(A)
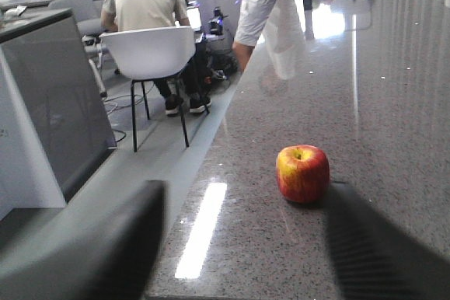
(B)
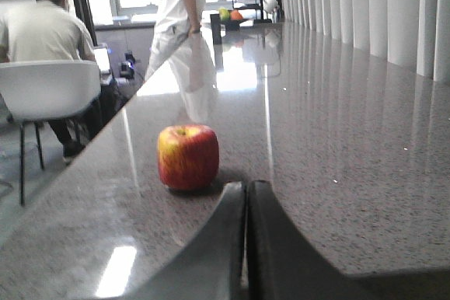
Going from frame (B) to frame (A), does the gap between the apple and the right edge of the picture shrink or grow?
Shrink

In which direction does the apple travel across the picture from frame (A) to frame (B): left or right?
Left

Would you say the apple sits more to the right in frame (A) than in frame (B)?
Yes

